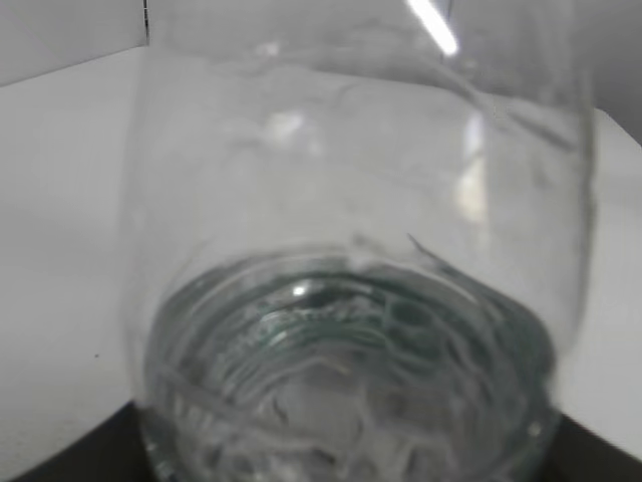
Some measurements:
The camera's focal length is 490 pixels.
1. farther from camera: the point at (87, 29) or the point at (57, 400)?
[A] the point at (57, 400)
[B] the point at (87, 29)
B
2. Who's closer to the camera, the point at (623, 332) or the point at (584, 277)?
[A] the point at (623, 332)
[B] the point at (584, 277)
A
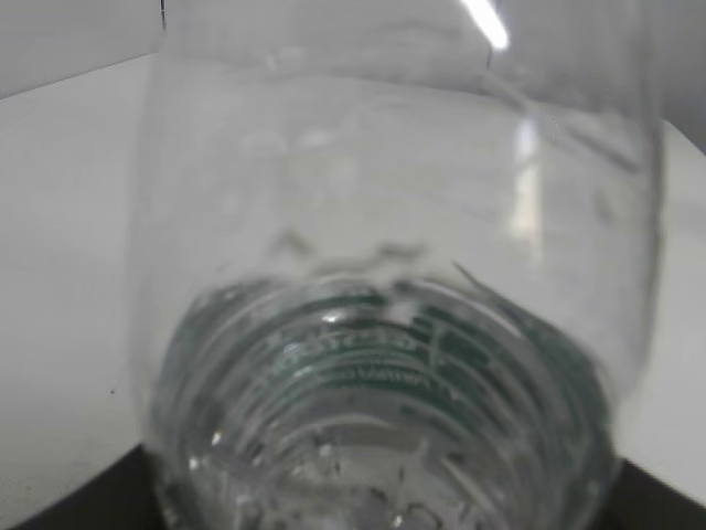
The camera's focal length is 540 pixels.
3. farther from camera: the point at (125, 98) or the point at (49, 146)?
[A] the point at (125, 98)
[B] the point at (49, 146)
A
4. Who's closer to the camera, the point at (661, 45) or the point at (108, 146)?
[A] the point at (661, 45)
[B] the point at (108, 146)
B
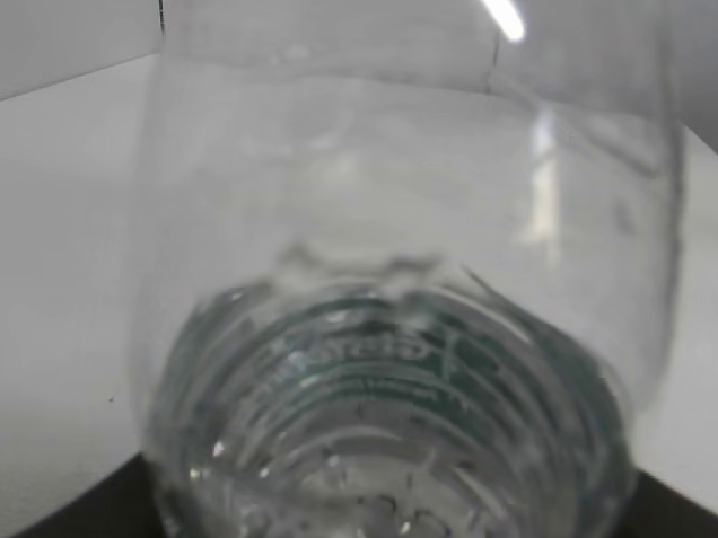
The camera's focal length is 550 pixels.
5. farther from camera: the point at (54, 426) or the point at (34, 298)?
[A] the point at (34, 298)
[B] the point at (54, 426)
A
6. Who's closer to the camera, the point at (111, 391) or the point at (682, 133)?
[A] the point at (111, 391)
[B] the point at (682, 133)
A
